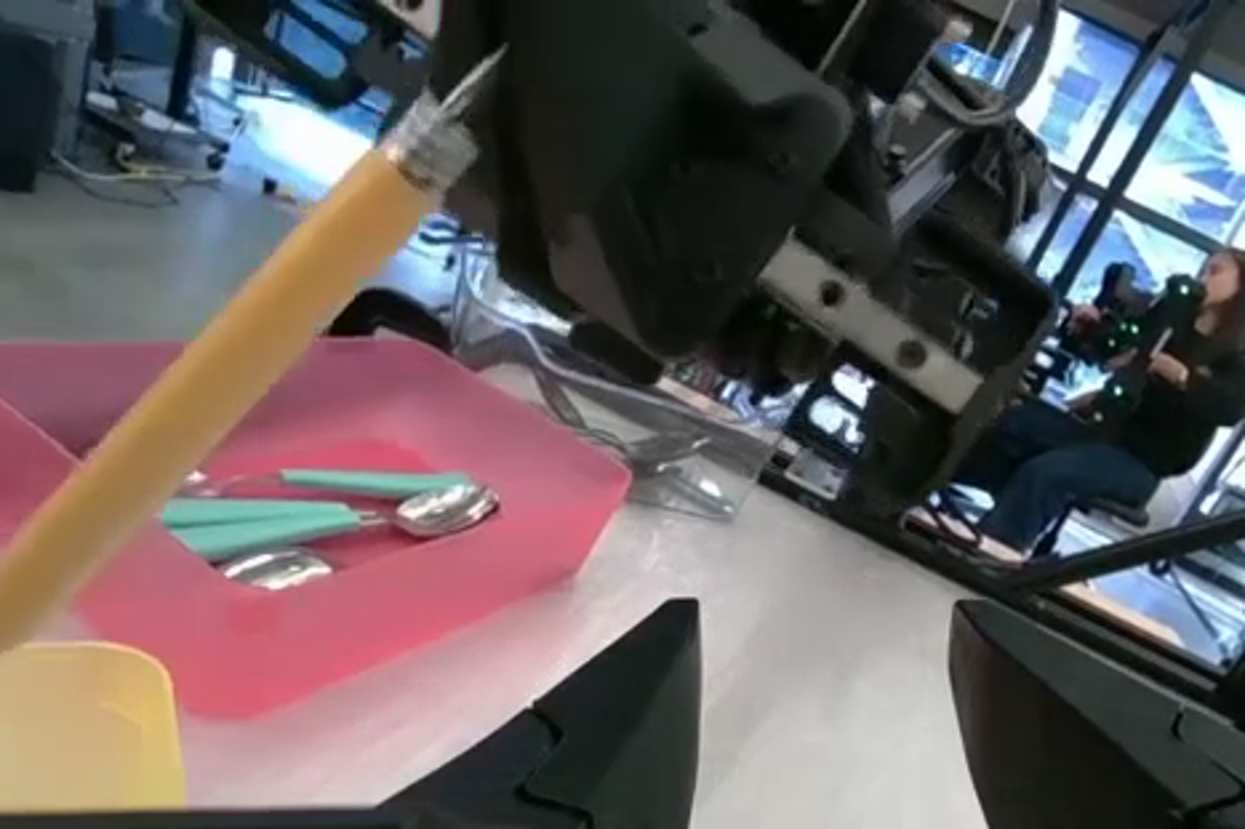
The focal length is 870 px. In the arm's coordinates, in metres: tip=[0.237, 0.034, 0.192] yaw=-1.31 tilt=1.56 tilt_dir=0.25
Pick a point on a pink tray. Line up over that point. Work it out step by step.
Pink tray: pixel (46, 401)
Where the gripper would land: below the image
Offset right in the image ≈ -0.268 m
Offset up in the image ≈ 0.260 m
Image right, in the arm's axes = (cos(yaw), sin(yaw)) = (cos(-1.31), sin(-1.31)) = (0.258, -0.966)
Image up, in the arm's axes = (-sin(yaw), cos(yaw)) = (0.966, 0.258)
Move = offset right * image right + offset up * image up = -0.268 * (0.258, -0.966) + 0.260 * (0.966, 0.258) = (0.182, 0.326) m
Goal = tip + move = (0.237, 0.034) + (0.182, 0.326) = (0.419, 0.360) m
Length of the move = sqrt(0.182^2 + 0.326^2) = 0.373 m
Already lined up (within 0.02 m)? 0.373 >= 0.02, so no
